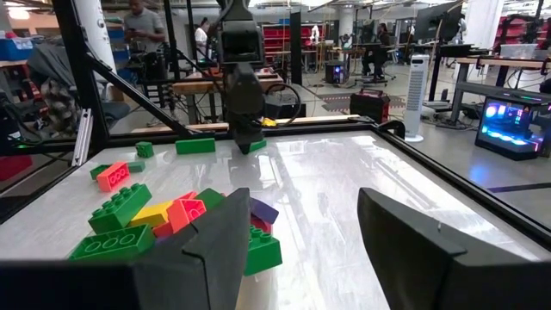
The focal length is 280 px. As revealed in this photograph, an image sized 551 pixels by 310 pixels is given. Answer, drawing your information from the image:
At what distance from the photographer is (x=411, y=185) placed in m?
0.483

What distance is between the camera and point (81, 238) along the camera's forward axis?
383mm

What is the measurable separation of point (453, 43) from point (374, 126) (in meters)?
3.215

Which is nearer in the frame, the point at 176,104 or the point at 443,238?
the point at 443,238

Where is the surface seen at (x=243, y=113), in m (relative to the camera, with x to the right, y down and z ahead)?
(-0.051, -0.076, 0.505)

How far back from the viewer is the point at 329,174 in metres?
0.542

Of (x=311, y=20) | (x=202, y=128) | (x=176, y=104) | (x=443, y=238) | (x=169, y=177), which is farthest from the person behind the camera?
(x=311, y=20)

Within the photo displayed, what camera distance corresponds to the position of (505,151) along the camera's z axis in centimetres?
260.0

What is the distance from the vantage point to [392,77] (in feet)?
14.678

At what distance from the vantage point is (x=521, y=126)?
2482mm

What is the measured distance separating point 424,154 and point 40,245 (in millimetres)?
668

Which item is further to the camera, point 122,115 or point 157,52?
point 122,115

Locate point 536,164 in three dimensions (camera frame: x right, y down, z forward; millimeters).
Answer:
(2265, 66, 2403)

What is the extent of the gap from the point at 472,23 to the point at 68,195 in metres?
4.286

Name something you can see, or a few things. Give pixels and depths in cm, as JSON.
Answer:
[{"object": "green brick", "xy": [125, 207], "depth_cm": 28.1}]

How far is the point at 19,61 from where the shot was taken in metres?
2.840

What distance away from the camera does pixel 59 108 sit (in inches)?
89.39

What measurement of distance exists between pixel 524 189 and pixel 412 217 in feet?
8.719
